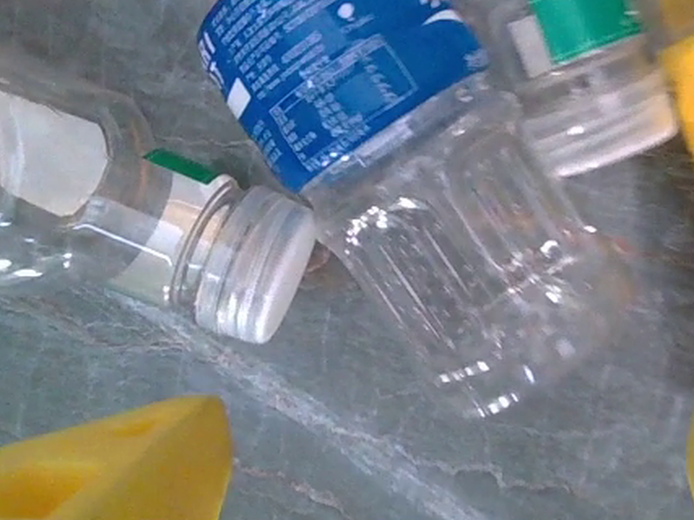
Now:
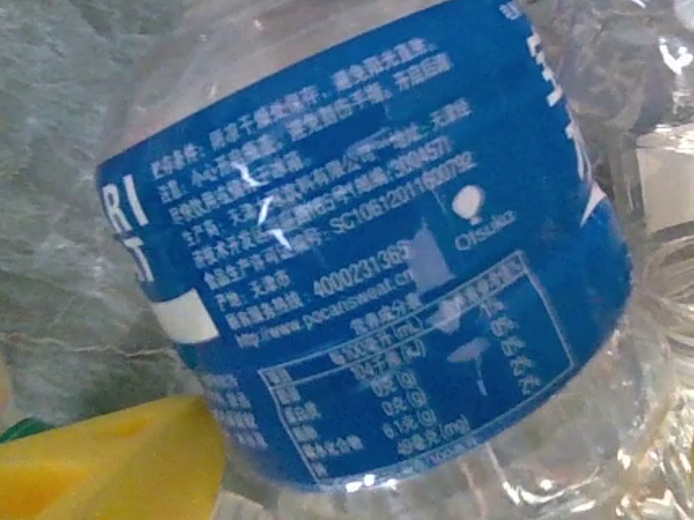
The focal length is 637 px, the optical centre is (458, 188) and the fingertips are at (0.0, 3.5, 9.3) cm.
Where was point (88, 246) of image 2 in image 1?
[197, 75]
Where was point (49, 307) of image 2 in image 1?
[173, 116]
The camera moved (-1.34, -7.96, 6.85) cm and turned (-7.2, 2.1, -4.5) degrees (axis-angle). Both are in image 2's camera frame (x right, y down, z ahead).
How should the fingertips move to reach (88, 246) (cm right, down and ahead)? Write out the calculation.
Same point in image 1: (197, 75)
Lens distortion: small
With the camera's turn undone = (197, 75) rotated by (7.2, -2.1, 4.5) degrees = (173, -35)
Shift in y = -35 - 246 = -281 px
Pixels from centre = -35 - 188 = -223 px
Depth = (focal length * move down - pixels from centre * move ahead) / shift = (637 * (-7.96) - (-223) * 6.85) / (-281) = (-5070.52 - (-1527.55)) / (-281) = -3542.97 / (-281) = 12.6 cm
Right of the camera = (x - centre x) * depth / focal length = (88 - 458) * 12.6 / 637 = -7.3 cm
Down from the camera = (y - centre y) * depth / focal length = (246 - 188) * 12.6 / 637 = 1.1 cm
Offset = (right, down, depth) - fingertips = (-7.3, 1.1, 12.6) - (0.0, 3.5, 9.3) = (-7.3, -2.4, 3.3) cm
Between the fingers? no
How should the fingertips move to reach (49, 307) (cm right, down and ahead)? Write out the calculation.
Same point in image 1: (173, 116)
Lens distortion: small
With the camera's turn undone = (173, 116) rotated by (7.2, -2.1, 4.5) degrees = (147, 7)
Shift in y = 7 - 307 = -300 px
Pixels from centre = 7 - 188 = -181 px
Depth = (focal length * move down - pixels from centre * move ahead) / shift = (637 * (-7.96) - (-181) * 6.85) / (-300) = (-5070.52 - (-1239.85)) / (-300) = -3830.67 / (-300) = 12.8 cm
Right of the camera = (x - centre x) * depth / focal length = (49 - 458) * 12.8 / 637 = -8.2 cm
Down from the camera = (y - centre y) * depth / focal length = (307 - 188) * 12.8 / 637 = 2.4 cm
Offset = (right, down, depth) - fingertips = (-8.2, 2.4, 12.8) - (0.0, 3.5, 9.3) = (-8.2, -1.1, 3.5) cm
Between the fingers? no
